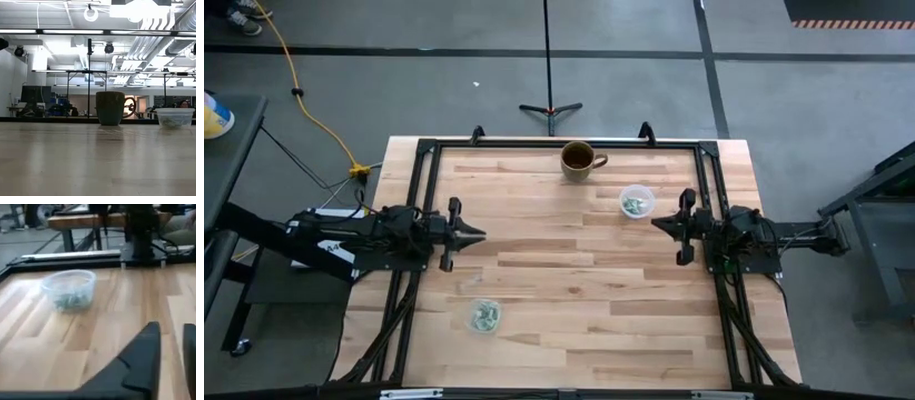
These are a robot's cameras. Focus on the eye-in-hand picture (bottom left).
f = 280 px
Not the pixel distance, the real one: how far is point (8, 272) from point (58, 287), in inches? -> 11.1
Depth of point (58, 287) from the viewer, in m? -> 0.633
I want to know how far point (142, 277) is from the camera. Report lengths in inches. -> 27.7
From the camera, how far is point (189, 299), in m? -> 0.560
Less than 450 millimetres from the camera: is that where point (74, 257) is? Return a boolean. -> False
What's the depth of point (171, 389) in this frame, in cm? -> 34.2
